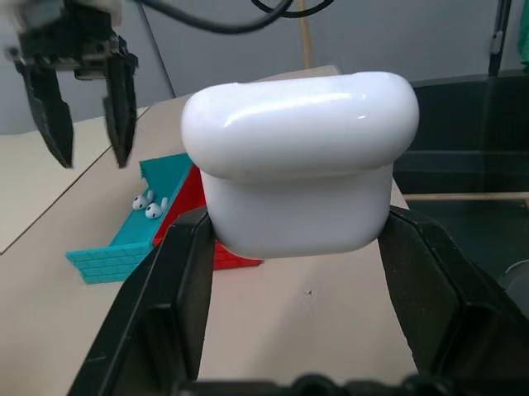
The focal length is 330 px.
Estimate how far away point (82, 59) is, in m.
0.21
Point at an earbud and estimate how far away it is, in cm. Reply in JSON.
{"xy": [140, 202], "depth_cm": 32.2}
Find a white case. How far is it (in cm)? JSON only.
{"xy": [294, 156], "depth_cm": 6.7}
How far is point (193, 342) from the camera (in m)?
0.07
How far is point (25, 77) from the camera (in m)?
0.20
